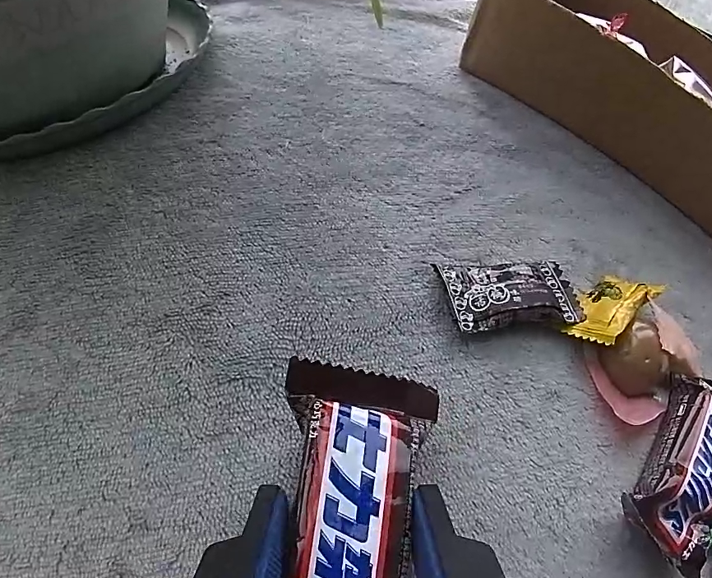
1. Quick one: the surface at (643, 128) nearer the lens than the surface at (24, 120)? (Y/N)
N
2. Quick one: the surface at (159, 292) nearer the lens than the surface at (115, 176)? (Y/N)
Y
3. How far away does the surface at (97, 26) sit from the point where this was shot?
0.152 m
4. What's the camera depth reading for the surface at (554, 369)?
0.157 m
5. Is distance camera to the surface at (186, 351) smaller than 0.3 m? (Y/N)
Y
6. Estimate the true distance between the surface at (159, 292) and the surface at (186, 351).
0.023 m
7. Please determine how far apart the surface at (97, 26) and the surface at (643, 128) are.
0.242 m
